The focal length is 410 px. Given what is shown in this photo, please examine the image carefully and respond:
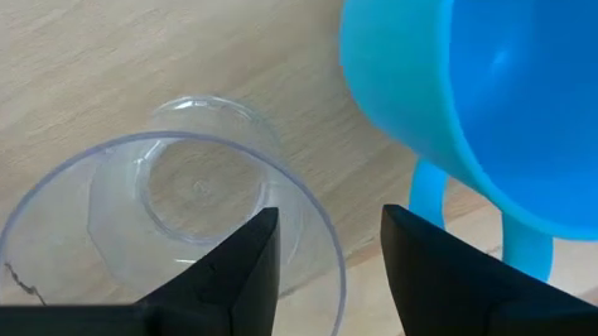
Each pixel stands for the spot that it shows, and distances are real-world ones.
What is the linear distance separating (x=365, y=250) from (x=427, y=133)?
0.351 ft

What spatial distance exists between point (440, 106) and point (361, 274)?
12.06 inches

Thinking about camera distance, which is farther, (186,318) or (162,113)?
(162,113)

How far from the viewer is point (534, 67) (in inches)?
6.01

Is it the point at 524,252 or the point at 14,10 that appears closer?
the point at 524,252

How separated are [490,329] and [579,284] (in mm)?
439

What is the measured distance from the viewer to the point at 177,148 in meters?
0.161

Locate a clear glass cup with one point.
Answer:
(174, 212)

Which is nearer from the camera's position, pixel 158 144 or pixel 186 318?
pixel 186 318

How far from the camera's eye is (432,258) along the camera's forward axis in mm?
76

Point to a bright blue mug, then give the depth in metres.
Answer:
(541,73), 0.149 metres

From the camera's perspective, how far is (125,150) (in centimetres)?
15.7

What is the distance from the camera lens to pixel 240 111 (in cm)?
16.1

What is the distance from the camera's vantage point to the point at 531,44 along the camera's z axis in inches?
6.06

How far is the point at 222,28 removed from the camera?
0.151m

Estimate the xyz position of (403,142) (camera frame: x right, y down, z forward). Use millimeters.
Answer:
(30, -8, 118)

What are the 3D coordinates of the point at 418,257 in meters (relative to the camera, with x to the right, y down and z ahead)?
(0.024, 0.018, 0.082)

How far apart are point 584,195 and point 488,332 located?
6.3 cm

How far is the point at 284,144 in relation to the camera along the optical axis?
0.168 meters
